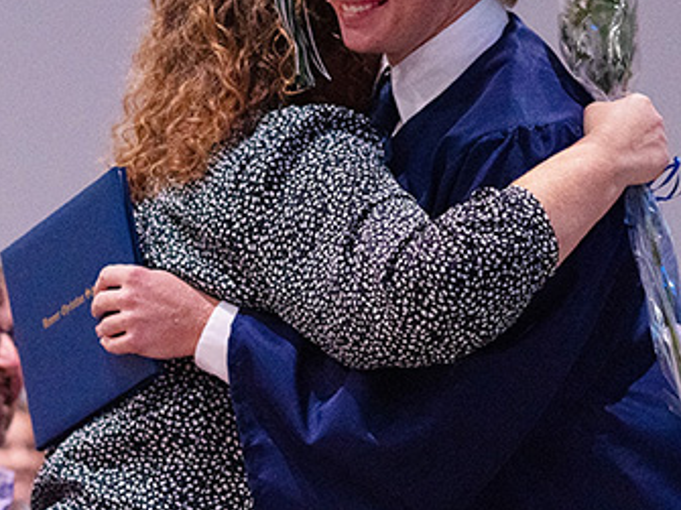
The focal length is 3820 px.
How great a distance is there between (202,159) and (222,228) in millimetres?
143

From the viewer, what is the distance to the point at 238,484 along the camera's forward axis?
4260 millimetres

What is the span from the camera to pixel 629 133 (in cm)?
408

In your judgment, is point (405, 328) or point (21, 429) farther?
point (21, 429)

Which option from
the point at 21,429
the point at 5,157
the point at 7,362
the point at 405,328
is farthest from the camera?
the point at 5,157

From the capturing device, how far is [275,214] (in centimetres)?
415

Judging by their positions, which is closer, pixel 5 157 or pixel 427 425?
pixel 427 425

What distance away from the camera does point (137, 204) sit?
4564 millimetres

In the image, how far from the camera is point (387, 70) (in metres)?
4.64

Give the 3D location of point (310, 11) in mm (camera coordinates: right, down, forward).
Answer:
(-36, -290, 4542)

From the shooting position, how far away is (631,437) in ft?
13.4

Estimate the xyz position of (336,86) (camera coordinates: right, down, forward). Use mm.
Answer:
(-5, -205, 4657)

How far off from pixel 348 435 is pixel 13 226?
943cm

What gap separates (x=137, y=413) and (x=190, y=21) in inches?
19.5

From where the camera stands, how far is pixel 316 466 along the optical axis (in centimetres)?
408

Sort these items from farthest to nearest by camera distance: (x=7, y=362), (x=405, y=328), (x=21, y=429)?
(x=21, y=429), (x=7, y=362), (x=405, y=328)

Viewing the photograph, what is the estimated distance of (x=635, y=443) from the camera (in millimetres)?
4096

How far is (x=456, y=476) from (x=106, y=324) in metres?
0.51

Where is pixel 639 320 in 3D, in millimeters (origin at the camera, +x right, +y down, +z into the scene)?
(329, 71, 4224)

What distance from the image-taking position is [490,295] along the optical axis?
3.85 meters

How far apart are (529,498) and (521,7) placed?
369 inches

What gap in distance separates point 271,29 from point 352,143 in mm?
366
